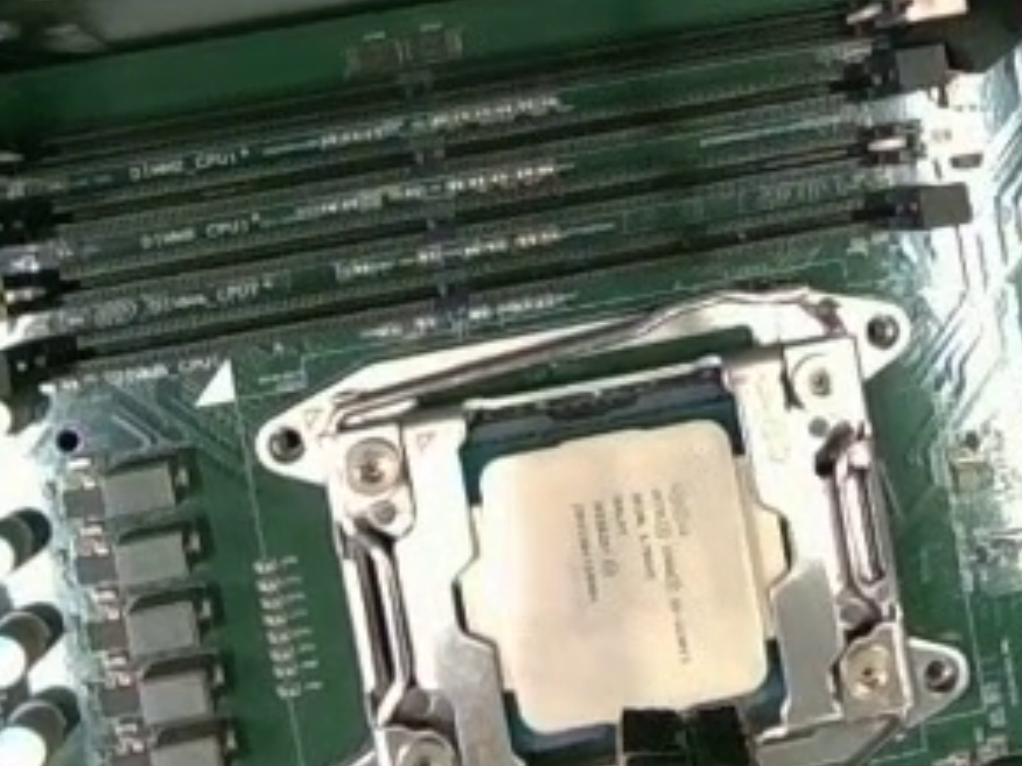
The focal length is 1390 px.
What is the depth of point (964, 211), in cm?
20.5
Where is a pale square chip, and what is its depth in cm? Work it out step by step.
Position in the image: (617, 578)
Endpoints: (468, 609), (779, 542)
Apparent span = √((779 - 468)² + (609 - 542)²) = 318 px
True span ≈ 4.8 cm
Depth = focal length × true span / apparent span = 1390 × 4.8 / 318 = 21.0 cm
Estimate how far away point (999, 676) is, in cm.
22.2
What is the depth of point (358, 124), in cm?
21.3
